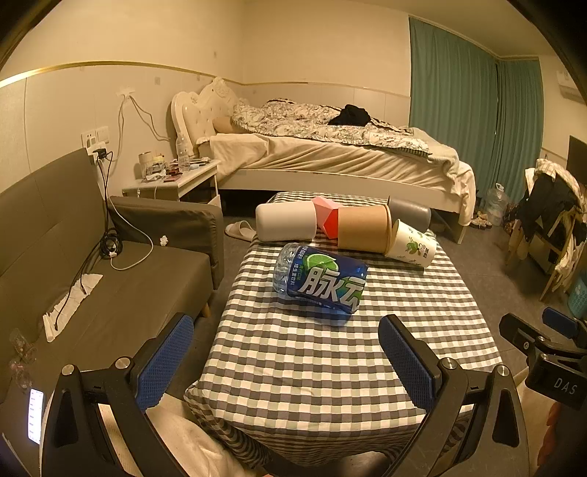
Determine whether the surface at (210, 332) is positioned at a distance of less than 70 inches from the camera.
(A) Yes (B) No
(A)
What's the distance from my viewpoint to the surface at (291, 279)?
(A) 6 inches (B) 3 inches (C) 11 inches
(C)
How much extra depth does the surface at (159, 302) have over the surface at (438, 248)?
(A) 12 inches (B) 6 inches
(B)
Compare the depth of the surface at (463, 345) and the surface at (465, 199). Which is farther?
(A) the surface at (463, 345) (B) the surface at (465, 199)
(B)
Between the surface at (159, 302) and the surface at (291, 279), how far is it?
(A) 7 inches (B) 18 inches (C) 29 inches (D) 12 inches
(B)
Measure how far the surface at (438, 248) and the surface at (210, 332) are from each other.
(A) 31 inches (B) 18 inches
(A)
Say how far the surface at (465, 199) is from the surface at (189, 108).
(A) 168 inches (B) 79 inches
(B)
Distance of the surface at (189, 108) from the lens?
(A) 30 inches (B) 48 inches (C) 78 inches
(B)
